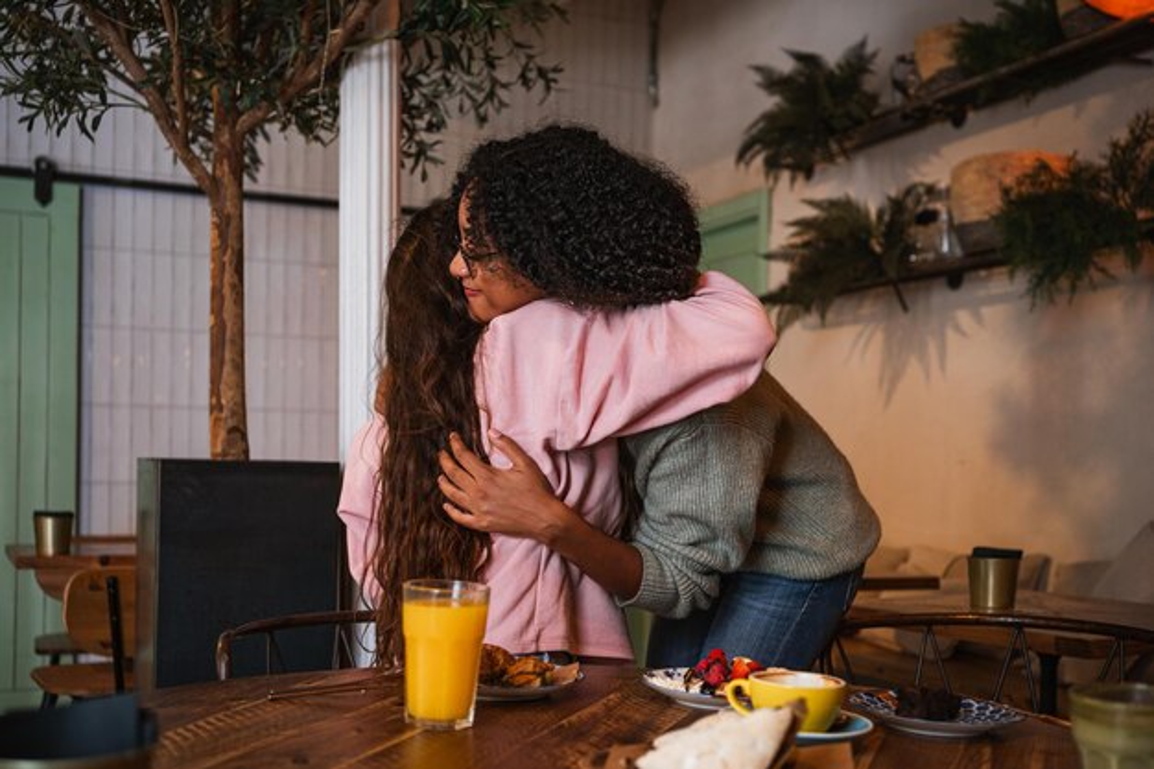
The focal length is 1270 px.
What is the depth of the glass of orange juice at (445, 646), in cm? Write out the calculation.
Endpoints: (445, 580), (445, 729)
Actual span ≈ 13.8 cm
Span in the image = 729 - 580 = 149 px
Distance from the camera = focal length * actual span / span in the image = 1270 * 13.8 / 149 = 117.6 cm
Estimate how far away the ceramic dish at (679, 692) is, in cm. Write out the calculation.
Endpoints: (650, 670), (722, 708)
Actual span ≈ 8.4 cm
Span in the image = sqrt((722 - 650)^2 + (708 - 670)^2) = 81 px
Distance from the camera = focal length * actual span / span in the image = 1270 * 8.4 / 81 = 131.7 cm
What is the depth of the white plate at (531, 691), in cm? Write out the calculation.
Endpoints: (478, 690), (583, 677)
Actual span ≈ 10.8 cm
Span in the image = sqrt((583 - 478)^2 + (690 - 677)^2) = 106 px
Distance from the camera = focal length * actual span / span in the image = 1270 * 10.8 / 106 = 129.4 cm
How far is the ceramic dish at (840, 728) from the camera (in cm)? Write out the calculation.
Endpoints: (796, 737), (873, 722)
Actual span ≈ 7.1 cm
Span in the image = sqrt((873 - 796)^2 + (737 - 722)^2) = 78 px
Distance from the camera = focal length * actual span / span in the image = 1270 * 7.1 / 78 = 115.6 cm
